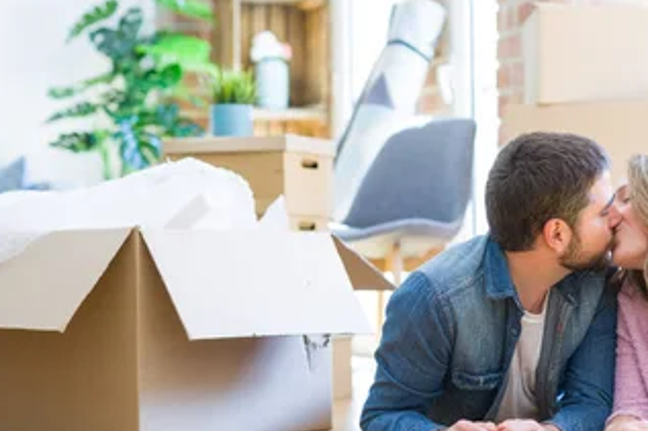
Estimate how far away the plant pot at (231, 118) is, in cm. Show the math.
Edges: (210, 119), (253, 119)
Real size ≈ 15.1 cm
Size in pixels = 253 − 210 = 43 px
Focal length ≈ 1590 px
Depth = focal length × real size ÷ size in pixels = 1590 × 15.1 ÷ 43 = 558.3 cm
